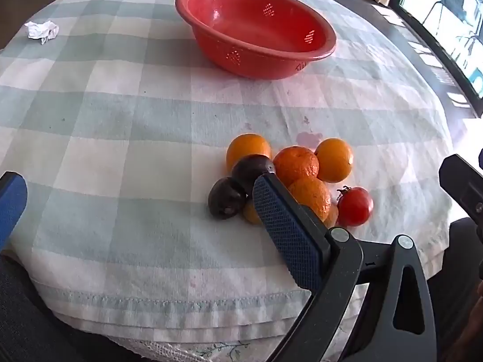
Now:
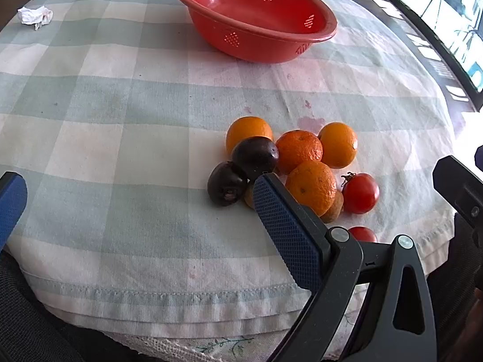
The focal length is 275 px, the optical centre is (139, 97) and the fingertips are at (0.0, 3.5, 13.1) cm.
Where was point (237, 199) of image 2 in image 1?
[236, 213]
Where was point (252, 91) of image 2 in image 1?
[253, 108]
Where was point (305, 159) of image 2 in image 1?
[301, 175]
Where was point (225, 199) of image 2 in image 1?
[225, 213]
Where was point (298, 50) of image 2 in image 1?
[298, 67]
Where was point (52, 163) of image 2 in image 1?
[60, 177]
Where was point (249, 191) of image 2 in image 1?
[248, 204]
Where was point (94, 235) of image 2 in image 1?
[101, 246]
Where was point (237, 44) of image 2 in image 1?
[238, 62]
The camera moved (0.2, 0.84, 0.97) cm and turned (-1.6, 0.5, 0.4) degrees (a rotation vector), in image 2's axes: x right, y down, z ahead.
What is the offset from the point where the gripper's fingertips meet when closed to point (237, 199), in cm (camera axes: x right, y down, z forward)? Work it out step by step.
Same point in image 1: (236, 213)
Lens distortion: too large to triangulate
Depth by eye: about 16.3 cm
Right of the camera: about 6.4 cm
Down from the camera: about 6.7 cm
Offset = (right, down, depth) - fingertips = (6.4, 6.7, 16.3) - (0.0, 3.5, 13.1) = (6.4, 3.2, 3.2) cm
Would closing now pinch that exact spot? no
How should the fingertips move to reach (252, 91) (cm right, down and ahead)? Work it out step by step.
Same point in image 1: (253, 108)
Lens distortion: small
Corrected for the turn = (253, 108) rotated by (1.6, -0.5, -0.4) degrees = (250, 100)
Disparity in y = 100 - 91 = 9 px, too small to triangulate
Depth by eye: about 25.1 cm
Right of the camera: about 11.0 cm
Down from the camera: about -0.5 cm
Offset = (right, down, depth) - fingertips = (11.0, -0.5, 25.1) - (0.0, 3.5, 13.1) = (11.0, -4.0, 12.0) cm
Would closing now pinch that exact spot? no
